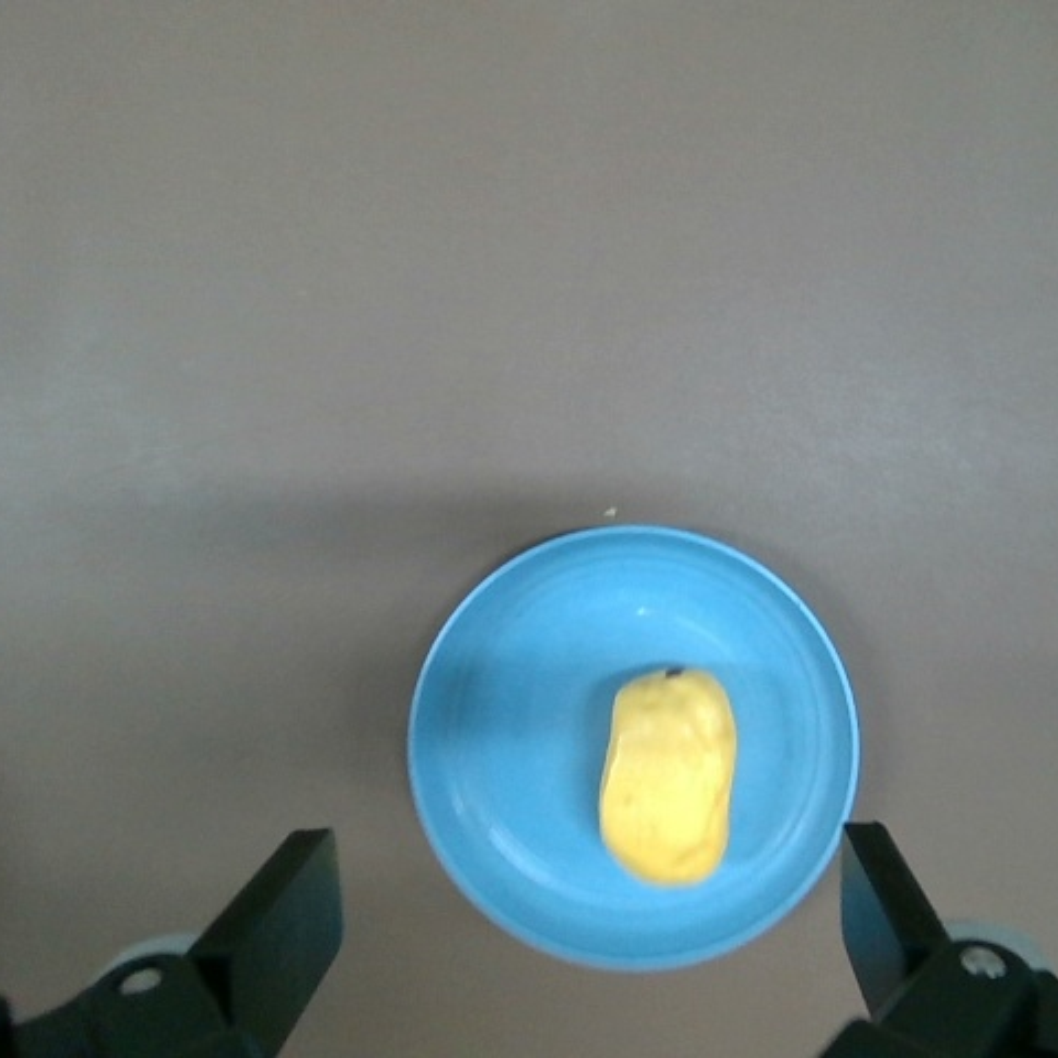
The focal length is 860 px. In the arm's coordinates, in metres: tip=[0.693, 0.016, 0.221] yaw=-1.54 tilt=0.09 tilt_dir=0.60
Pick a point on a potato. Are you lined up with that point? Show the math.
Potato: pixel (668, 776)
Spot straight below the gripper: (643, 644)
Offset right in the image ≈ 0.012 m
Offset up in the image ≈ -0.044 m
Image right, in the arm's axes = (cos(yaw), sin(yaw)) = (cos(-1.54), sin(-1.54)) = (0.031, -1.000)
Image up, in the arm's axes = (-sin(yaw), cos(yaw)) = (1.000, 0.031)
Move = offset right * image right + offset up * image up = 0.012 * (0.031, -1.000) + (-0.044) * (1.000, 0.031) = (-0.044, -0.013) m
New position = tip + move = (0.693, 0.016) + (-0.044, -0.013) = (0.649, 0.003) m
Length of the move = sqrt((-0.044)^2 + (-0.013)^2) = 0.046 m
Lined up (within 0.02 m)? 0.046 >= 0.02, so no
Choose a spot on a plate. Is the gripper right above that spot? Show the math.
Plate: pixel (512, 706)
Spot straight below the gripper: (643, 644)
Offset right in the image ≈ -0.061 m
Offset up in the image ≈ -0.029 m
Image right, in the arm's axes = (cos(yaw), sin(yaw)) = (cos(-1.54), sin(-1.54)) = (0.031, -1.000)
Image up, in the arm's axes = (-sin(yaw), cos(yaw)) = (1.000, 0.031)
Move = offset right * image right + offset up * image up = -0.061 * (0.031, -1.000) + (-0.029) * (1.000, 0.031) = (-0.031, 0.060) m
New position = tip + move = (0.693, 0.016) + (-0.031, 0.060) = (0.662, 0.076) m
Length of the move = sqrt((-0.031)^2 + 0.060^2) = 0.068 m
Lined up (within 0.02 m)? 0.068 >= 0.02, so no
